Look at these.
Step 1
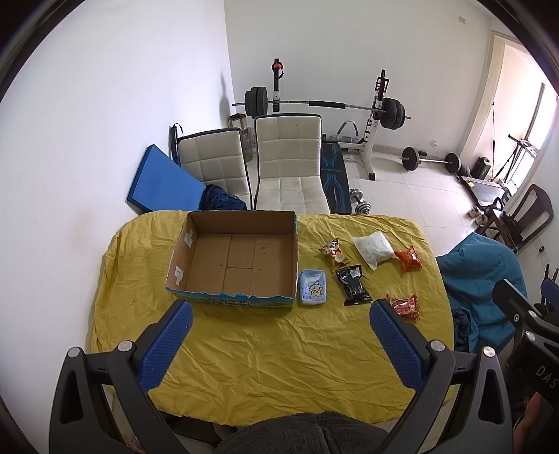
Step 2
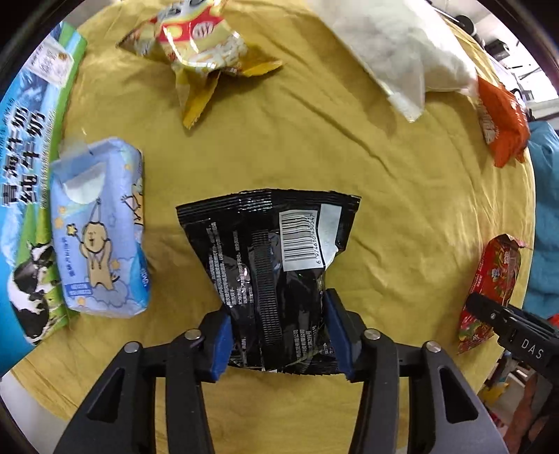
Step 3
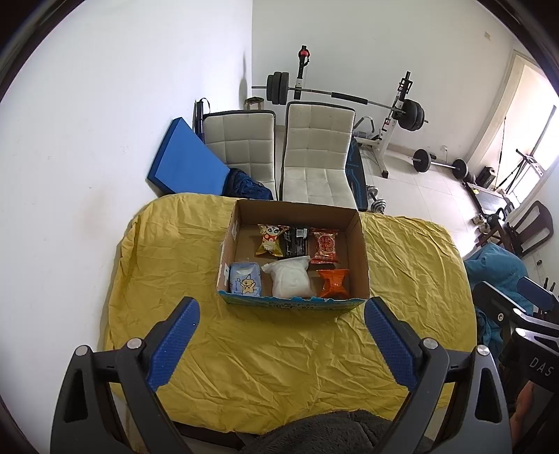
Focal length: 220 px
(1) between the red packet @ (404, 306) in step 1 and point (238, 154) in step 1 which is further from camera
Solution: Point (238, 154) in step 1, I'd say.
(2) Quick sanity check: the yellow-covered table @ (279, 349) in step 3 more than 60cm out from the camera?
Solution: no
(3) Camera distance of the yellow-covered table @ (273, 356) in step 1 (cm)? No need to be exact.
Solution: Somewhere near 48cm.
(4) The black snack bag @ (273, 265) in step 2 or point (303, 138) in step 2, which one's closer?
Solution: It looks like the black snack bag @ (273, 265) in step 2 is nearer.
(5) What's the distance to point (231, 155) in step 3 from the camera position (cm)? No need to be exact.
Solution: I'd estimate 105cm.
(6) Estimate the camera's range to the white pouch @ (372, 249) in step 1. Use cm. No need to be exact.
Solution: 61cm or so.
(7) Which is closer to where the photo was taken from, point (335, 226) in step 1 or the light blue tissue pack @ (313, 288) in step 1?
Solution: Going with the light blue tissue pack @ (313, 288) in step 1.
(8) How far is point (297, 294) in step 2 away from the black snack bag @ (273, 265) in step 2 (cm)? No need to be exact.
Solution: Looks like 2cm.
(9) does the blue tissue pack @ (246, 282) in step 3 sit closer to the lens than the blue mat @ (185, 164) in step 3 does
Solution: yes
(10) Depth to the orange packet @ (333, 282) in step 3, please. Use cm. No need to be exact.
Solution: It's roughly 50cm from the lens.
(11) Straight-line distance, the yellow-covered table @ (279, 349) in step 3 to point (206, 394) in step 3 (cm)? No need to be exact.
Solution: About 21cm.
